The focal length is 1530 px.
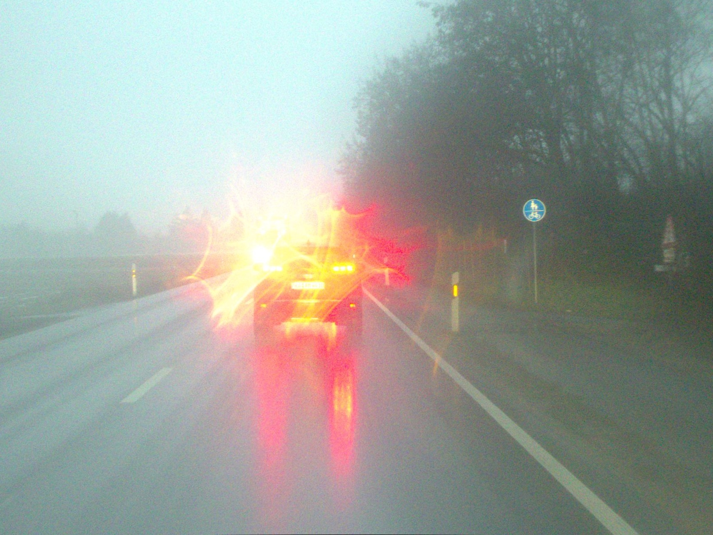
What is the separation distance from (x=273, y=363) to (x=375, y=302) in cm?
181

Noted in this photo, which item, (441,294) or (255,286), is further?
(441,294)

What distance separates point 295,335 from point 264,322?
527 millimetres

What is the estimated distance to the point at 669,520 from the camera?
8.99 metres

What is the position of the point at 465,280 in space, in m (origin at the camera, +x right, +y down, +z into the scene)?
(1.94, 0.23, 27.26)

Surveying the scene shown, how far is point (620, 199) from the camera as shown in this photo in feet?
151

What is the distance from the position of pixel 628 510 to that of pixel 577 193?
33.1 metres

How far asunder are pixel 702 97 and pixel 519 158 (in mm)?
5908

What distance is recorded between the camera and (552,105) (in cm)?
4903

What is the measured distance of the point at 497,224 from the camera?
41.5 meters

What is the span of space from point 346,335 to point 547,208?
19032mm

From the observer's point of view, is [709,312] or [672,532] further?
[709,312]

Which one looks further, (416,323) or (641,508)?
(416,323)

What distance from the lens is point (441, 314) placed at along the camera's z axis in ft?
89.6

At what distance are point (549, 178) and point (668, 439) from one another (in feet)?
93.9

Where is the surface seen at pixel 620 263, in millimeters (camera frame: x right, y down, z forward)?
(7558, -104, 43784)

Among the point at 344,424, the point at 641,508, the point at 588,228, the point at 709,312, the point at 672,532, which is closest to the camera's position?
the point at 672,532

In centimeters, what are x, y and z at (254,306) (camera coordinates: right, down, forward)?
(-156, 60, 2331)

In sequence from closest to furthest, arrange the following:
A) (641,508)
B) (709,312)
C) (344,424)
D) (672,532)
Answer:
1. (672,532)
2. (641,508)
3. (344,424)
4. (709,312)

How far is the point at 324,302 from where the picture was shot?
23.4 meters

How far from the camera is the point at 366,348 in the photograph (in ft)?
76.8

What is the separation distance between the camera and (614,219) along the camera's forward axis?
4566 centimetres

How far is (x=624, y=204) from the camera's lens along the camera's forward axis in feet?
152
